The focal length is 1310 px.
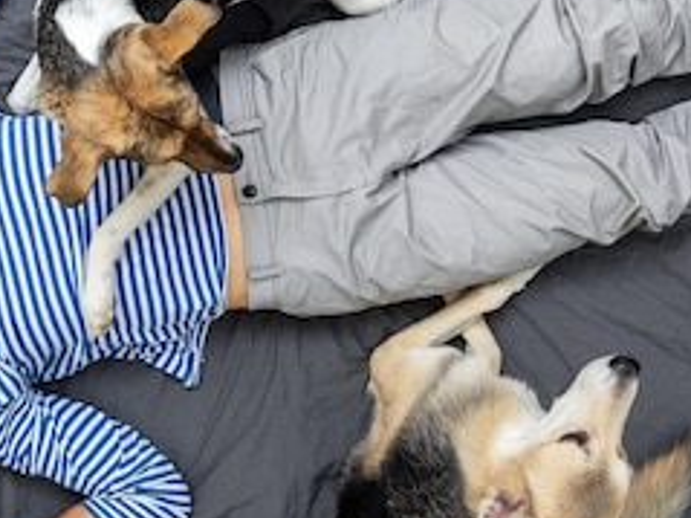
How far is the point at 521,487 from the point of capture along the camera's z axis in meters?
2.46

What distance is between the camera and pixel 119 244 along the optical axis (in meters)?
2.34

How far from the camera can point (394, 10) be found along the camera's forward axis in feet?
8.32

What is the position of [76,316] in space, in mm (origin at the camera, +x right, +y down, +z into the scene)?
(-512, 110, 2473)

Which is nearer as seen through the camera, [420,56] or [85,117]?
[85,117]

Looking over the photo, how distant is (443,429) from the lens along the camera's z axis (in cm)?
249

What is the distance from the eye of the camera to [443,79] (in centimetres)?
246

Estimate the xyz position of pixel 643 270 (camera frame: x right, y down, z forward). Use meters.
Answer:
(0.60, 0.02, 2.71)

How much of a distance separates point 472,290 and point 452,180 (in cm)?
25

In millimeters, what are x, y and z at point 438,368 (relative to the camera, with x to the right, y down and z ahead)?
(176, 210, 2545)

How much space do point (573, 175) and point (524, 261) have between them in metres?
0.19

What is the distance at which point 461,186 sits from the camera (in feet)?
8.17

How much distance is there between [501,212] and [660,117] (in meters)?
0.40

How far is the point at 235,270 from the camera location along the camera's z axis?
99.7 inches

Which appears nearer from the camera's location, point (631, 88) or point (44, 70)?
point (44, 70)

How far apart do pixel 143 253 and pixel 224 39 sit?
48cm

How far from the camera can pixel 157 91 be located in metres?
1.92

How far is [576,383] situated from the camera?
2.53 meters

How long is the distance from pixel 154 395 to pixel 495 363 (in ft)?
2.27

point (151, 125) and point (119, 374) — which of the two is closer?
point (151, 125)

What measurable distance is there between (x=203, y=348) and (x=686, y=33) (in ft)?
3.73
